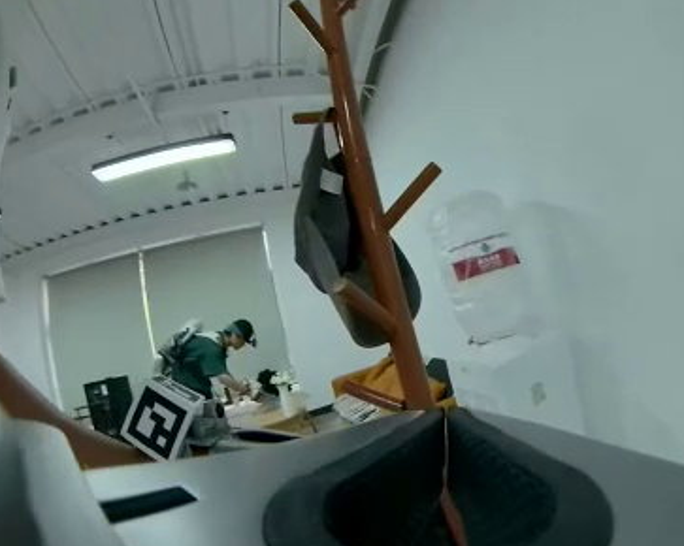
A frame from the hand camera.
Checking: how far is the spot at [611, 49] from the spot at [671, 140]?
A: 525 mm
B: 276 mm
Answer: B
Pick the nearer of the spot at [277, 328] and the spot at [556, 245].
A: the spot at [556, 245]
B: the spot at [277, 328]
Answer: A
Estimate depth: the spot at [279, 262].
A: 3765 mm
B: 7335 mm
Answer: A
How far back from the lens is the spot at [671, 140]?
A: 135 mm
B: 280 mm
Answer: B
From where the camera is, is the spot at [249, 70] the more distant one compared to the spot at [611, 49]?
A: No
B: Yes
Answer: B
